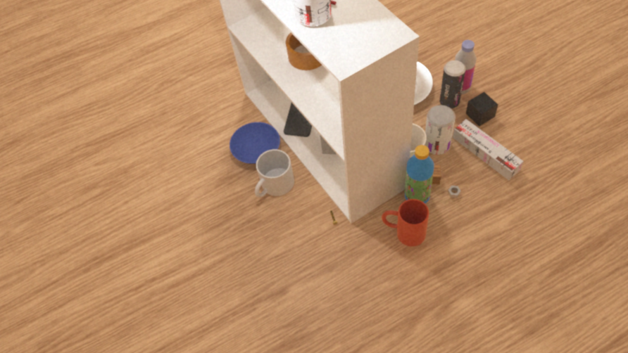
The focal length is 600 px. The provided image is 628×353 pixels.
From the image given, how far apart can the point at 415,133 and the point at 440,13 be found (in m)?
0.500

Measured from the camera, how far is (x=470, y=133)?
1.493m

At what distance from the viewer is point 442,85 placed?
5.043 ft

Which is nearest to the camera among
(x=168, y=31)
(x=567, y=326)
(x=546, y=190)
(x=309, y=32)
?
(x=309, y=32)

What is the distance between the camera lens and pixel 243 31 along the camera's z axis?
4.755 feet

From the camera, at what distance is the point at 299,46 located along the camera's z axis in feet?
4.616

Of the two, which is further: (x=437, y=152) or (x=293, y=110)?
(x=293, y=110)

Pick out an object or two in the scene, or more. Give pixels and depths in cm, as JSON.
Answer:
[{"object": "can", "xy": [439, 129], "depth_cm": 142.3}, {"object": "box", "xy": [488, 149], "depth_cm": 146.4}, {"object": "block", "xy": [481, 108], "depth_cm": 151.4}, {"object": "mug", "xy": [273, 168], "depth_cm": 152.7}]

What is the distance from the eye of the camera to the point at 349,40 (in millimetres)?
1060

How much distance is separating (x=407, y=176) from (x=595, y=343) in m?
0.517

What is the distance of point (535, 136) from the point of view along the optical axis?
4.978 feet

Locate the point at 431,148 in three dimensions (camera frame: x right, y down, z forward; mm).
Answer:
(292, -69, 1495)

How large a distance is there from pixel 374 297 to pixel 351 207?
8.17 inches

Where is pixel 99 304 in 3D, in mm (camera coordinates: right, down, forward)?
(-488, 292, 1373)

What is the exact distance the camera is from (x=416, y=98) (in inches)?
63.13

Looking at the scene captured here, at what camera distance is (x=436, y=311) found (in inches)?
50.99

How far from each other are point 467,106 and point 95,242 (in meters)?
0.988

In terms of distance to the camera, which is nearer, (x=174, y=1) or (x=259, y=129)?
(x=259, y=129)
